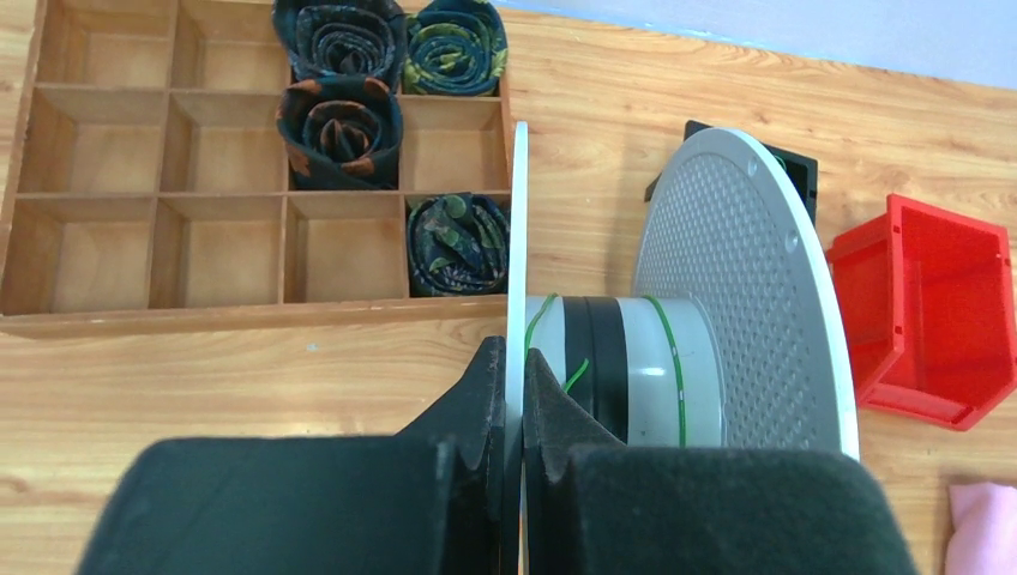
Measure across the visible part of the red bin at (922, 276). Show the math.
True size ≈ 19.3 cm
Opposite edges: (915, 201), (930, 422)
Size in pixels = √((930 - 915)² + (422 - 201)²) = 222 px
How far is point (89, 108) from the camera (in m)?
0.384
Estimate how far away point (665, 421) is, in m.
0.151
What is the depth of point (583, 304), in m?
0.176
